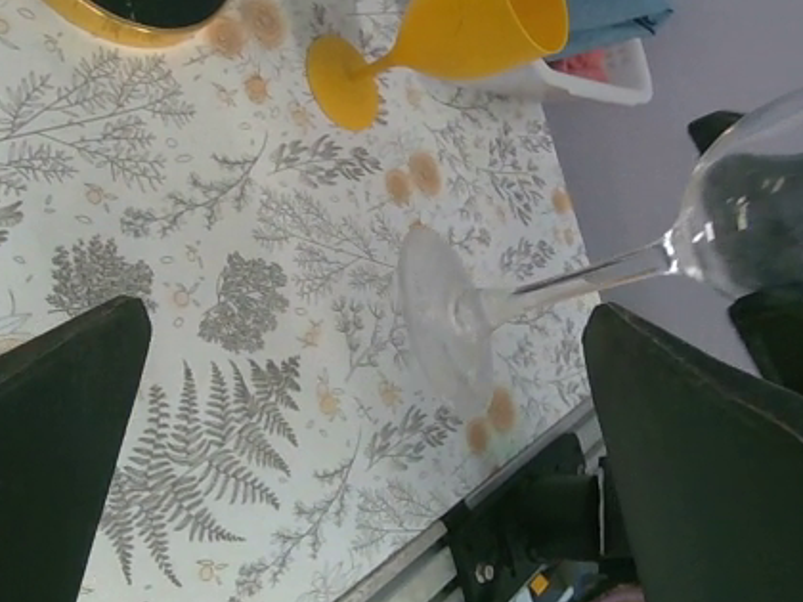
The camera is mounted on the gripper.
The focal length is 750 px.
### When the yellow disc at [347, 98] and the yellow goblet are slid together sideways, which edge of the yellow goblet makes contact, right or left?
left

### Is 'go right' good advice for getting the gripper to the yellow goblet, judging by the camera view?
yes

